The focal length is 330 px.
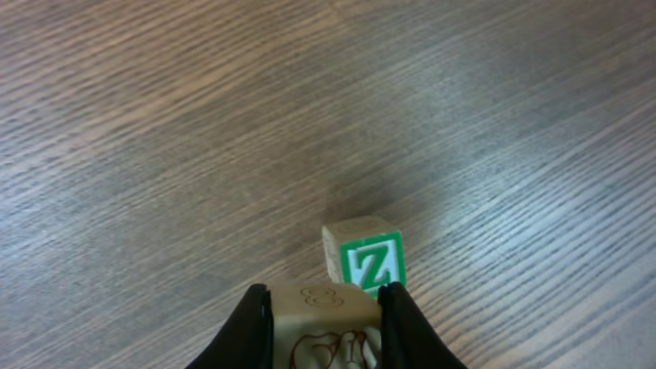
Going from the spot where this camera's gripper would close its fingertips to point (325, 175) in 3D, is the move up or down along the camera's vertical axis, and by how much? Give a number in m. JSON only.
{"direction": "up", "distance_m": 0.039}

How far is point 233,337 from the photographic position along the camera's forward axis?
0.064 m

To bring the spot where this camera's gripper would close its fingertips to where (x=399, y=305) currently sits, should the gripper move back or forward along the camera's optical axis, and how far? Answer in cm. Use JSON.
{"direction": "back", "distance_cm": 1.8}

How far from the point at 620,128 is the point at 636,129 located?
0.014 meters

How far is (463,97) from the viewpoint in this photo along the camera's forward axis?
7.15 inches

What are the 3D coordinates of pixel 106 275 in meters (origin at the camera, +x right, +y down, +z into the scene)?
(-0.101, 0.041, 0.149)

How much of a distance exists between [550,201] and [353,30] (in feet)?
0.534

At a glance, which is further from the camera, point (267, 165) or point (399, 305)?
point (267, 165)

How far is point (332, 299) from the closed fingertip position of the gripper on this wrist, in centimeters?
0.6

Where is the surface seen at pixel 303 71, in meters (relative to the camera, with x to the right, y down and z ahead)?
(-0.012, -0.054, 0.158)

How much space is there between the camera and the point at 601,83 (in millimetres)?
205

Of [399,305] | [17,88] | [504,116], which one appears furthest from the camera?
[504,116]

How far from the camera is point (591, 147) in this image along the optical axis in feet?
0.694

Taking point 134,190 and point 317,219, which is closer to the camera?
point 134,190

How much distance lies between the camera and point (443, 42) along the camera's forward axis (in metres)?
0.173

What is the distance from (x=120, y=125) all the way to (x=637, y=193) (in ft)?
1.043

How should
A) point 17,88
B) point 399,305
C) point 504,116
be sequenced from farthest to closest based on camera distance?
point 504,116 > point 17,88 > point 399,305

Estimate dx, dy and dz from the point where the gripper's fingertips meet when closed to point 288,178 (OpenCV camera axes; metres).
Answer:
(-0.019, -0.037, 0.068)

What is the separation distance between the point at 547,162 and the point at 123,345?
0.254 m

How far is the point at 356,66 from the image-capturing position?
16.4 centimetres

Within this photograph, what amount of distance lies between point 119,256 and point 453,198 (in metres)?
0.173

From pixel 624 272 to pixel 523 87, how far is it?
165 mm

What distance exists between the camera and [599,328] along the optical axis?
0.241 metres

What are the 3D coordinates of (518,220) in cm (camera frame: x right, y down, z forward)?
(11.8, 2.2, 20.5)

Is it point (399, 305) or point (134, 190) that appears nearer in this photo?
point (399, 305)

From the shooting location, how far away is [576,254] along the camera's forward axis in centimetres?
22.3

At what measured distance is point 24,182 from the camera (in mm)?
136
